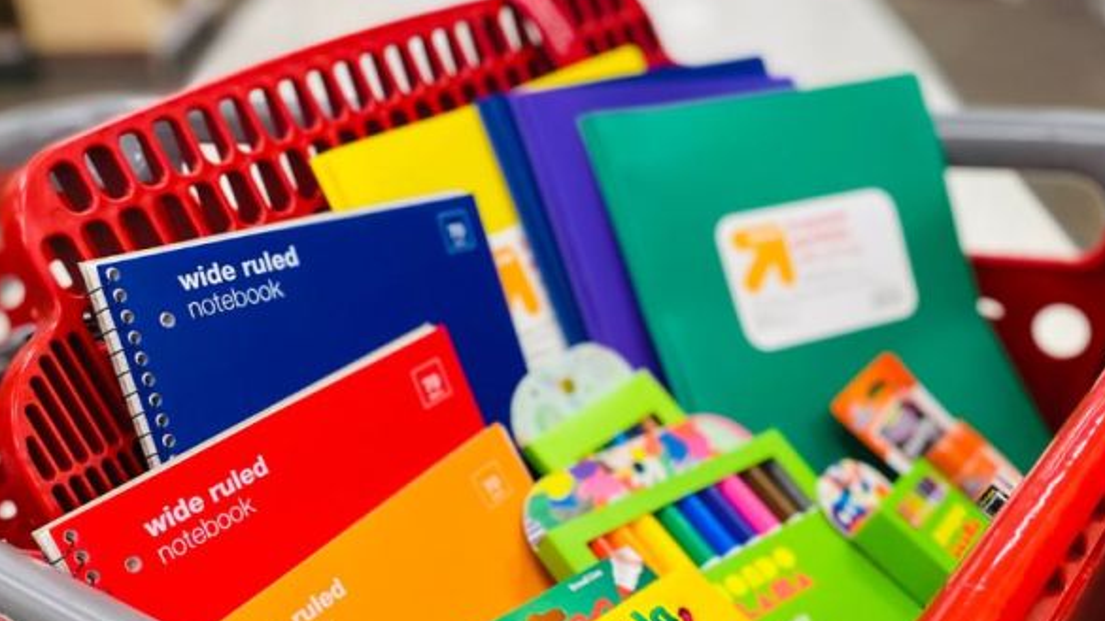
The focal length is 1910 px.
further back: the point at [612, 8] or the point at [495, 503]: the point at [612, 8]
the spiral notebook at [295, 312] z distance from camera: 916 mm
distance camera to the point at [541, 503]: 945 mm
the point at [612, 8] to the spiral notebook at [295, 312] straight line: 330 mm
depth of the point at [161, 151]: 900 mm
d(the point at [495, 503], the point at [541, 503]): 23 mm
